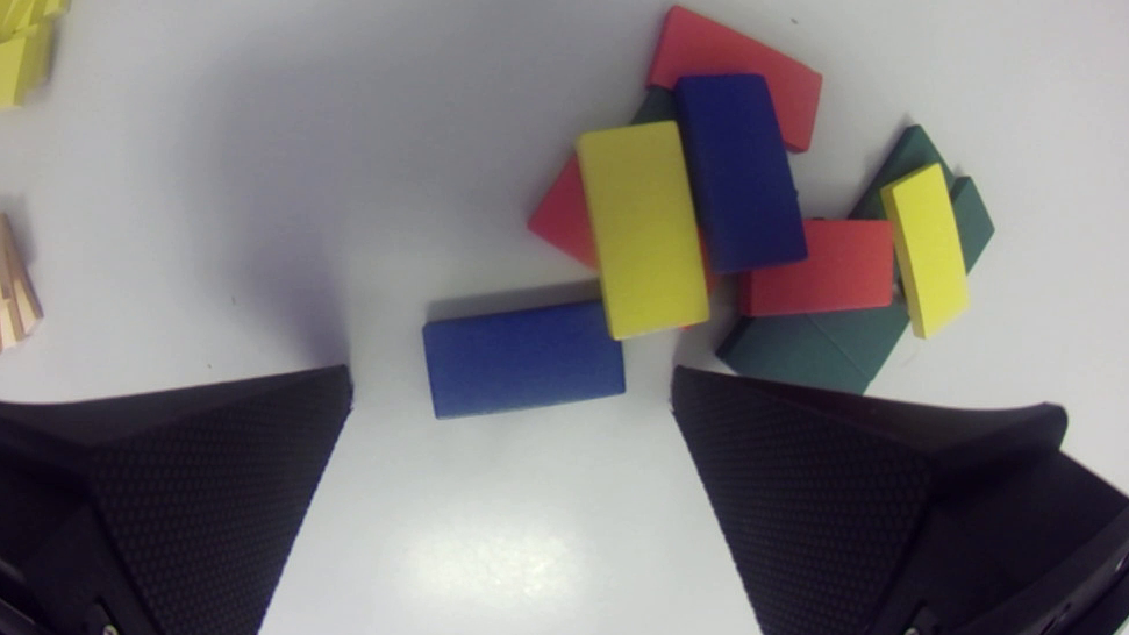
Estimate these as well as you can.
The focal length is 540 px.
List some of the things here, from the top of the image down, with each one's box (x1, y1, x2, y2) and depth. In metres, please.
- red wooden block: [646, 6, 822, 152], 0.110 m
- blue wooden block: [674, 74, 807, 274], 0.100 m
- green wooden block: [631, 86, 677, 124], 0.110 m
- yellow wooden block: [577, 121, 708, 340], 0.104 m
- green wooden block: [849, 124, 953, 220], 0.112 m
- red wooden block: [528, 155, 717, 291], 0.110 m
- yellow wooden block: [880, 164, 970, 337], 0.106 m
- red wooden block: [738, 220, 894, 316], 0.106 m
- blue wooden block: [423, 301, 626, 419], 0.111 m
- green wooden block: [719, 315, 869, 394], 0.112 m

